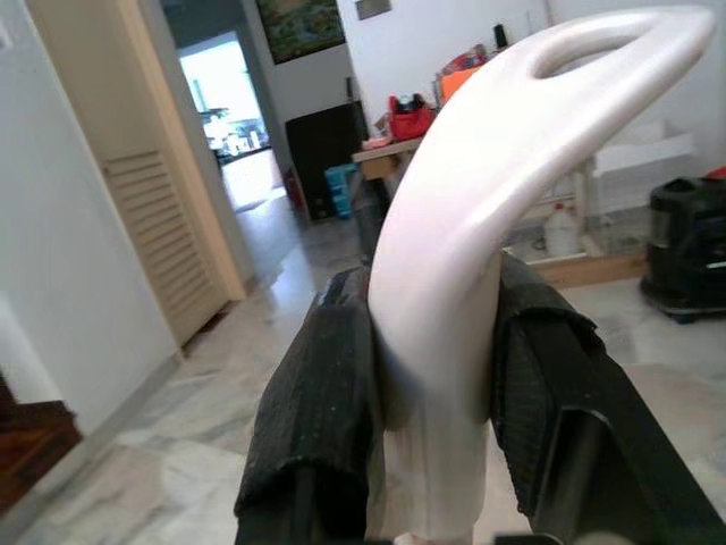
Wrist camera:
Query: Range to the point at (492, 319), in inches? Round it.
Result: about 3 in
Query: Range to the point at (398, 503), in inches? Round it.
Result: about 4 in
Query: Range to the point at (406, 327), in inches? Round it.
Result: about 3 in
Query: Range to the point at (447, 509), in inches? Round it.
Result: about 4 in
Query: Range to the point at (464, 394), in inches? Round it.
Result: about 3 in
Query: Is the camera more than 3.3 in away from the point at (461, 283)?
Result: no
